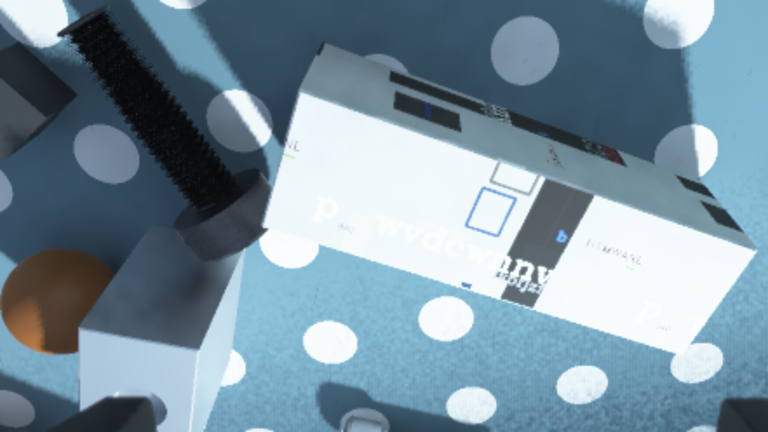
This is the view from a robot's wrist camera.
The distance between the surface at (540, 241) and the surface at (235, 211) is 10.6 cm.
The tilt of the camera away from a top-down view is 28 degrees.
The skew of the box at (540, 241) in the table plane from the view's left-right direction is 19 degrees.
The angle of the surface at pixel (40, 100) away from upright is 1 degree.
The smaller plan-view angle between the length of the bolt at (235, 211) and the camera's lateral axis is 61 degrees.
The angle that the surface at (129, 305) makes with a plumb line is 0 degrees.
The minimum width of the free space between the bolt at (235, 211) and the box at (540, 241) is 0.6 cm.
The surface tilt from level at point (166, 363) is 0 degrees.
